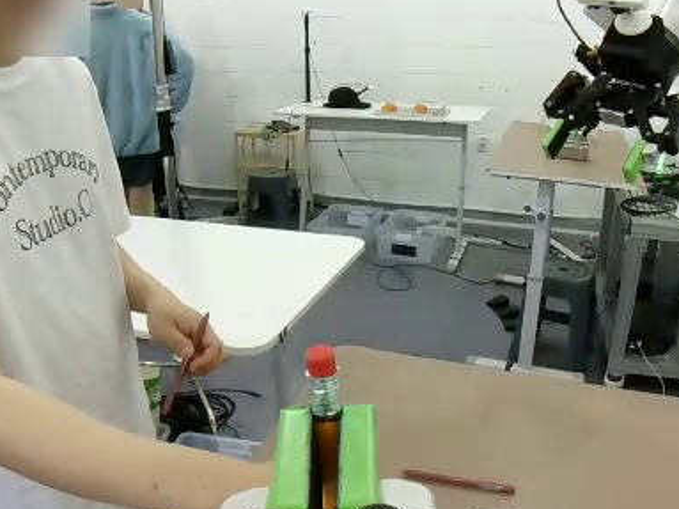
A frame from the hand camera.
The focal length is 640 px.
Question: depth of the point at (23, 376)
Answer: Approx. 0.56 m

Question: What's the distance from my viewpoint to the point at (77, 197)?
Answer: Approx. 0.63 m

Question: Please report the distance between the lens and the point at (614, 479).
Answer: Approx. 0.74 m

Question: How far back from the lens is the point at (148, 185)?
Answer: Approx. 2.82 m

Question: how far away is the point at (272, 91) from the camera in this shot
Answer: Approx. 4.50 m

